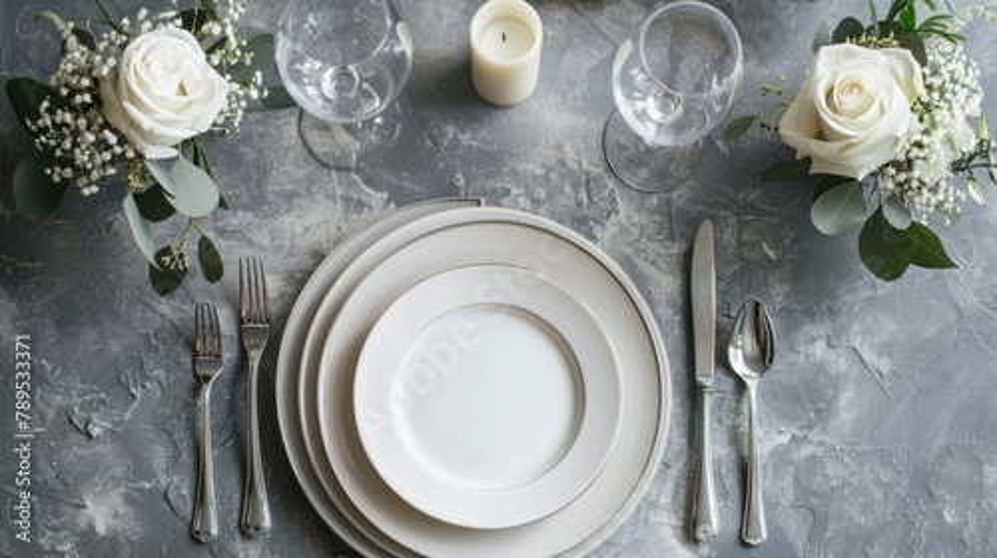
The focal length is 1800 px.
The camera is separated from the surface at [108, 148] by 4 feet.
distance from the silver knife at [702, 381] to the silver fork at [254, 349] is roughly 1 foot
The silver fork at [254, 349] sits 4 feet from the camera.
Measured from the camera, the silver knife is 4 feet away.
